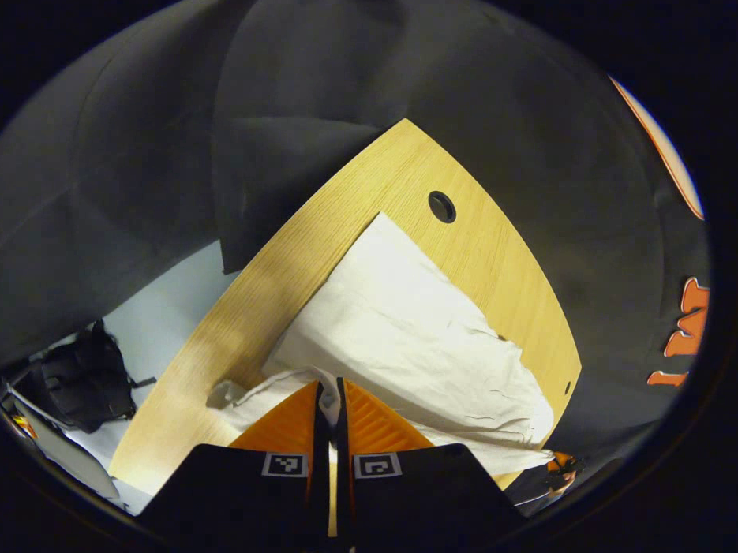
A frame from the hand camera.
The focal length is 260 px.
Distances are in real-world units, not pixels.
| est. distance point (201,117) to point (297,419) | 0.379 m |
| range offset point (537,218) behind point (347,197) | 0.122 m |
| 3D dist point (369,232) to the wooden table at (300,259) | 0.090 m |
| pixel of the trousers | Not found |
